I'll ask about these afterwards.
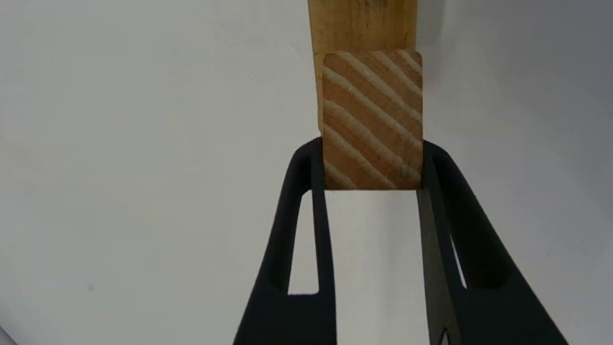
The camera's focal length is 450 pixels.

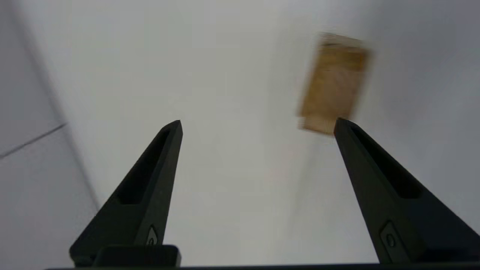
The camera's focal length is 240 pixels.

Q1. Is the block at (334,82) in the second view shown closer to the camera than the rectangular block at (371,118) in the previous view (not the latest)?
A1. no

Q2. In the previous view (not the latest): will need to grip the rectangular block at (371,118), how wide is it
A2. 2.4 centimeters

